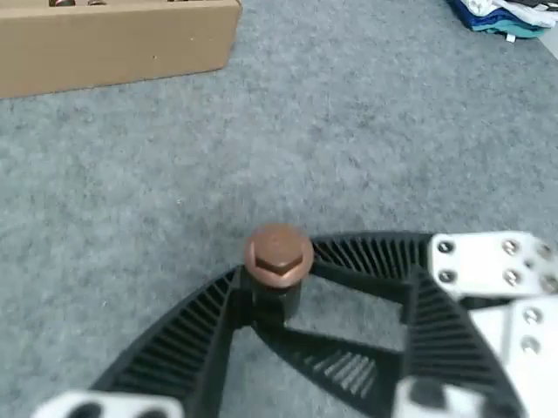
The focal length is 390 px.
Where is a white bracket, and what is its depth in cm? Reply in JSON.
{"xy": [488, 262], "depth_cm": 12.4}
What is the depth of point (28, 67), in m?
0.271
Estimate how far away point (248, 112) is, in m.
0.350
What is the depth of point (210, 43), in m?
0.330
